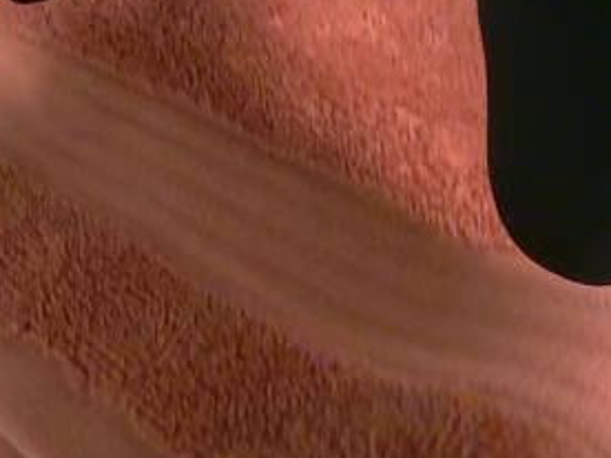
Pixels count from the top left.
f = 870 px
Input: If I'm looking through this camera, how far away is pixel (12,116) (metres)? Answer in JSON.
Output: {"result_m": 0.187}
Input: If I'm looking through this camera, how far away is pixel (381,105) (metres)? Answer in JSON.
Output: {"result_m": 0.170}
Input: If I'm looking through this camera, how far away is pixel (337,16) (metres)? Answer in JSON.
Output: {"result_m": 0.181}
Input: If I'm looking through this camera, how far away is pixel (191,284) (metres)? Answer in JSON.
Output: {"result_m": 0.162}
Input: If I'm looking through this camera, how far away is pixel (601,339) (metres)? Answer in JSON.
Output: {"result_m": 0.146}
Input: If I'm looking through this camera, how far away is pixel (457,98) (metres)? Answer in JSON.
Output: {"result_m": 0.170}
